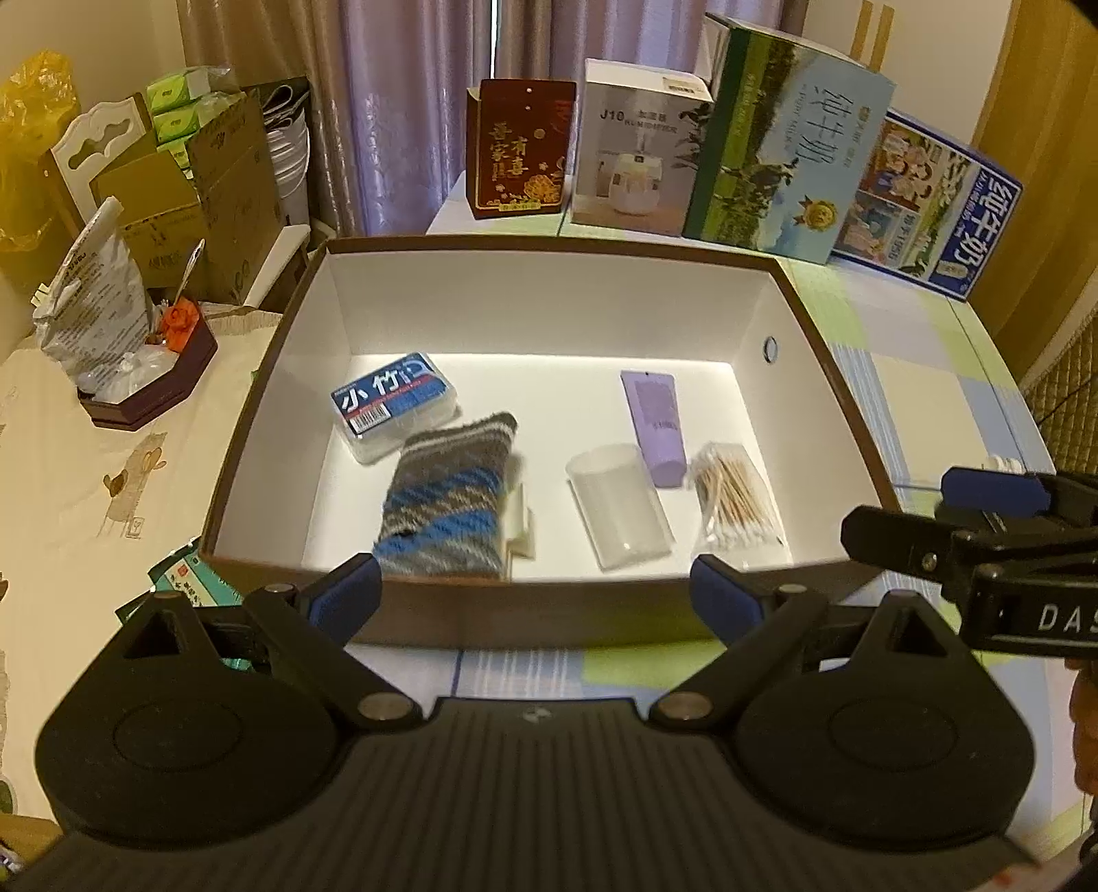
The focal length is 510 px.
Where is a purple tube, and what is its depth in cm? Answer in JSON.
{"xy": [657, 425], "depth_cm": 35.6}
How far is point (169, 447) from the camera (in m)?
0.669
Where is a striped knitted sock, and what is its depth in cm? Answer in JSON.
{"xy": [447, 502], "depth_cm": 27.9}
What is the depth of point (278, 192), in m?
1.093
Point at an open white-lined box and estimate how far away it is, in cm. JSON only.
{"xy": [535, 300], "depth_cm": 37.6}
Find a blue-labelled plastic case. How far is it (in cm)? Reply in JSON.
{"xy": [393, 404], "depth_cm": 34.5}
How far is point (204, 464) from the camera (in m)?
0.656
